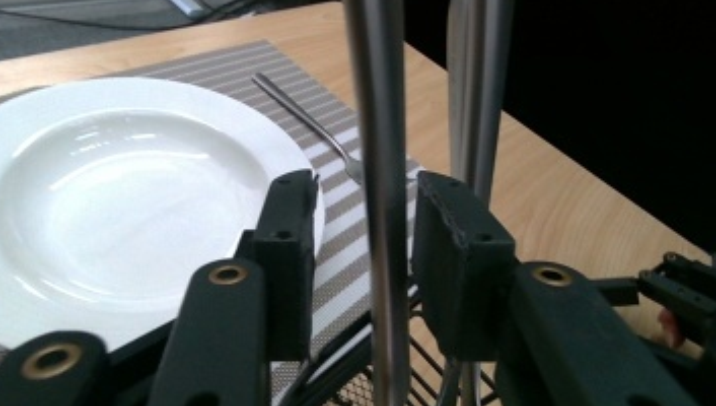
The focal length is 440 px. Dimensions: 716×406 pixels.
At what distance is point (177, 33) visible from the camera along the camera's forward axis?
1.400 ft

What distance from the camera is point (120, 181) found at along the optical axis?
278mm

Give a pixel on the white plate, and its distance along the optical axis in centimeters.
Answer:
[98,193], 26.7 centimeters

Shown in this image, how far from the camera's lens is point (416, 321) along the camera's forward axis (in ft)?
0.938

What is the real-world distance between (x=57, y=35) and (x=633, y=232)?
1697 millimetres

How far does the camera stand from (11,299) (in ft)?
0.619

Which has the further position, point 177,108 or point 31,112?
point 177,108

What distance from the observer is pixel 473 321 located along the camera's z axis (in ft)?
0.268

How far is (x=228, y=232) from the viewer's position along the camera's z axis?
0.277 metres

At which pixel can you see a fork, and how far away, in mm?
(307, 124), 387 mm

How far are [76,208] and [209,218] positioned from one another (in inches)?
3.08

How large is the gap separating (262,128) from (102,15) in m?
1.639

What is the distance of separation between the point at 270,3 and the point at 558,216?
5.930 ft

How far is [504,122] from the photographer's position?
0.495 metres

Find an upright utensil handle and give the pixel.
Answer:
(380, 175)

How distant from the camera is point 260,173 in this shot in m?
0.297

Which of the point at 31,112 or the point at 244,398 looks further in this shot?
the point at 31,112

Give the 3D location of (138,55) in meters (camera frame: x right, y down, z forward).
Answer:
(-0.195, -0.131, 0.384)

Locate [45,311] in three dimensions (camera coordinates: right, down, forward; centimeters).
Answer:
(-14.3, 5.0, 19.2)

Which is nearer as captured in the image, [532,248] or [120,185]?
[120,185]
